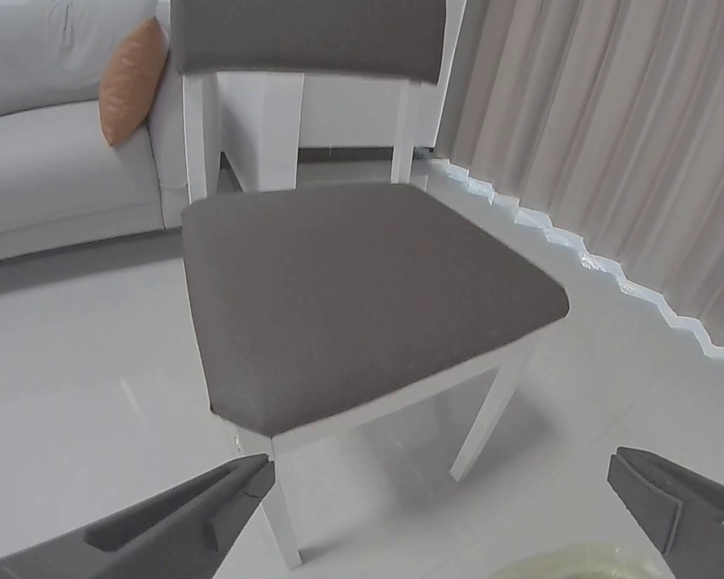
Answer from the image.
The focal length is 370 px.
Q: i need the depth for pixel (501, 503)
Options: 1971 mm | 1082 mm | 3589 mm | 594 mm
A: 594 mm
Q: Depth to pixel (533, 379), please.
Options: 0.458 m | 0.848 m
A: 0.848 m
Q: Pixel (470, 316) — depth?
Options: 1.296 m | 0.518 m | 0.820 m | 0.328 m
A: 0.328 m
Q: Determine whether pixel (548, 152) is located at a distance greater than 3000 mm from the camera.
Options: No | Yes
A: No
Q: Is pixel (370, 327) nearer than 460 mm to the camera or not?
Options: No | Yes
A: Yes
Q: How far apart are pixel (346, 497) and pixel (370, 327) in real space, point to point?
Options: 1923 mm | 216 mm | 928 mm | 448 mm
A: 448 mm
